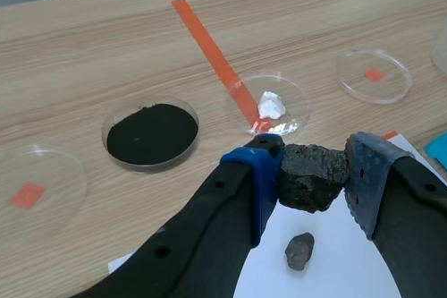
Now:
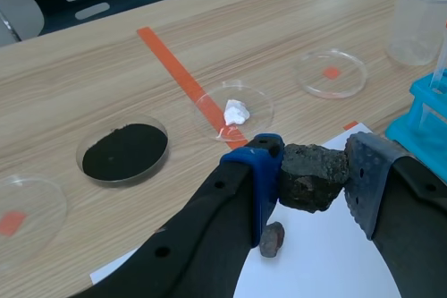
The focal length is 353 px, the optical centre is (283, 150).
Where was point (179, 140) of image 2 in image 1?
[209, 129]
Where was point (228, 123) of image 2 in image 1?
[262, 116]
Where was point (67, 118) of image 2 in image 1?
[93, 89]
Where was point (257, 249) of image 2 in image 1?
[280, 258]
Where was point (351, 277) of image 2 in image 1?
out of view
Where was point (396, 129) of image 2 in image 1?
[438, 146]
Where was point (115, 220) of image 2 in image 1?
[137, 207]
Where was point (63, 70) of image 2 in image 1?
[92, 35]
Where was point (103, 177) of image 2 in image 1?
[127, 159]
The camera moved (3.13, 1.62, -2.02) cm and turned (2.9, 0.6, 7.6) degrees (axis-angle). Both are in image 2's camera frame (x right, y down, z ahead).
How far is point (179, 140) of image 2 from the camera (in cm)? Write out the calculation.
Match in image 1: (209, 129)
Lens distortion: small
Without the rotation = (209, 129) rotated by (-2.9, -0.6, -7.6) degrees = (204, 157)
Shift in x = 204 - 179 = 25 px
Pixels from centre = 204 - 283 = -79 px
Depth = (focal length · move right - pixels from centre · move ahead) / shift = (353 · 3.13 - (-79) · (-2.02)) / 25 = (1104.89 - 159.58) / 25 = 945.31 / 25 = 37.8 cm
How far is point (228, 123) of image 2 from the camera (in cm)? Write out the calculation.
Match in image 1: (262, 116)
Lens distortion: small
Without the rotation = (262, 116) rotated by (-2.9, -0.6, -7.6) degrees = (255, 137)
Shift in x = 255 - 228 = 27 px
Pixels from centre = 255 - 283 = -28 px
Depth = (focal length · move right - pixels from centre · move ahead) / shift = (353 · 3.13 - (-28) · (-2.02)) / 27 = (1104.89 - 56.56) / 27 = 1048.33 / 27 = 38.8 cm
